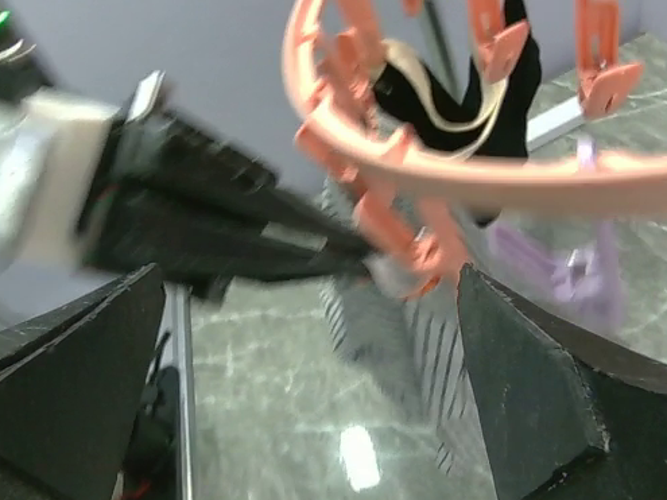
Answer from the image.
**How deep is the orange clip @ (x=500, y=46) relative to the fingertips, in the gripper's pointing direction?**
6.0in more.

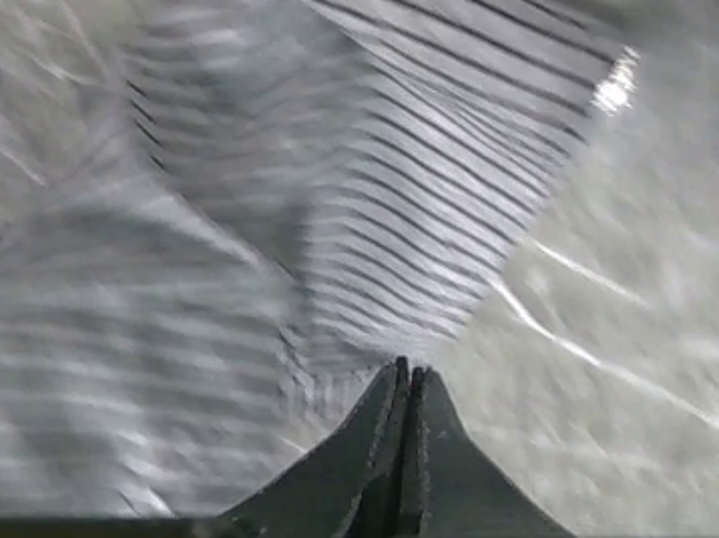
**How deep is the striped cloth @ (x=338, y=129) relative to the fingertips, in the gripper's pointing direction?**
3.0in more.

